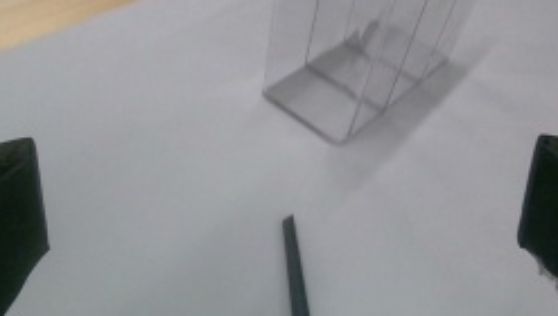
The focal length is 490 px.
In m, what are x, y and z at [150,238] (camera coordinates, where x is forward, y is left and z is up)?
(0.210, 0.056, -0.035)

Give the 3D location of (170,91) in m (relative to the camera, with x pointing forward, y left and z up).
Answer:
(0.275, 0.063, 0.038)

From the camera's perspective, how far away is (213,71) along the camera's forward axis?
0.292 m

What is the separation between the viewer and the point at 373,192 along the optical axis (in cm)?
24.6

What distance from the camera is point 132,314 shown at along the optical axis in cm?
18.7

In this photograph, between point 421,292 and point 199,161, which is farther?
point 199,161

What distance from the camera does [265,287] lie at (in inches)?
8.02

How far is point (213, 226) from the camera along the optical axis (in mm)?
219

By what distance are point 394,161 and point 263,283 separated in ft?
0.332

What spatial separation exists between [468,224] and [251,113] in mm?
122

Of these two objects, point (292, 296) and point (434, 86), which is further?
point (434, 86)

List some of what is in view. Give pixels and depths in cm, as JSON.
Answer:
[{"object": "box", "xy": [380, 10], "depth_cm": 20.7}]

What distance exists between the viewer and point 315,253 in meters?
0.218

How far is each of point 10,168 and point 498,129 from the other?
10.83 inches

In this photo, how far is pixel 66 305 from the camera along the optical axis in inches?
7.28

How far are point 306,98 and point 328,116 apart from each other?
0.015 metres

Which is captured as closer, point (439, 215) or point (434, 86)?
point (439, 215)

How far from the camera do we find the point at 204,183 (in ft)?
0.768
